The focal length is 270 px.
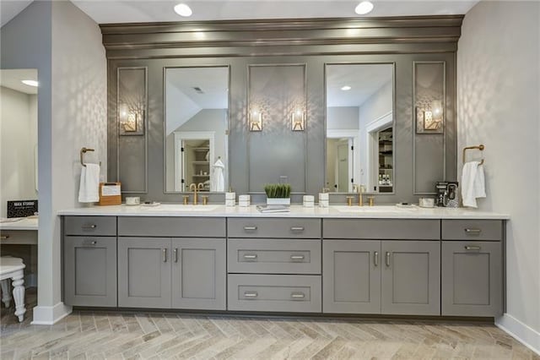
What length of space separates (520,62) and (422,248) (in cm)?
155

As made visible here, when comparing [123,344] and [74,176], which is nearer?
[123,344]

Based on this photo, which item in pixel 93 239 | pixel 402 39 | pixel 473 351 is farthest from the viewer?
pixel 402 39

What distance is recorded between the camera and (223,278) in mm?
2234

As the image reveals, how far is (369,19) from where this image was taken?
269 centimetres

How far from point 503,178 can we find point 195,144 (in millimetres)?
2754

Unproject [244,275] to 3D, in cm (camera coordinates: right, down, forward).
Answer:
(-21, 77, 222)

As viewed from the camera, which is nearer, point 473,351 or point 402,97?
point 473,351

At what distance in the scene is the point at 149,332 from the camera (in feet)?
6.87

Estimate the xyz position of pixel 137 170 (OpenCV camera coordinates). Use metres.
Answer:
(-1.44, -0.10, 2.95)

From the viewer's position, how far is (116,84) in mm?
2936

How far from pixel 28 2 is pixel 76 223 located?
6.09 feet

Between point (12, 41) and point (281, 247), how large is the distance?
2.82 metres

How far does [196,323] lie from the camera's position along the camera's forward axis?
7.25ft

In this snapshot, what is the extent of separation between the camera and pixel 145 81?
292 centimetres

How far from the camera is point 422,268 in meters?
2.15

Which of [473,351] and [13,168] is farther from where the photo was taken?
[13,168]

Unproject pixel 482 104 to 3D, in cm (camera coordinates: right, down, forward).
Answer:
(185, -66, 238)

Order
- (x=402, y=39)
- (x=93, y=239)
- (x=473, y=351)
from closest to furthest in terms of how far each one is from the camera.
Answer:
(x=473, y=351) < (x=93, y=239) < (x=402, y=39)

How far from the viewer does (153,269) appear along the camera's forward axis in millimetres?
2275

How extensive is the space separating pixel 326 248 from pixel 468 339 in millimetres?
1193

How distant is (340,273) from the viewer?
218 centimetres

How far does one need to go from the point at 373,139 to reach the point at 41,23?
312 cm
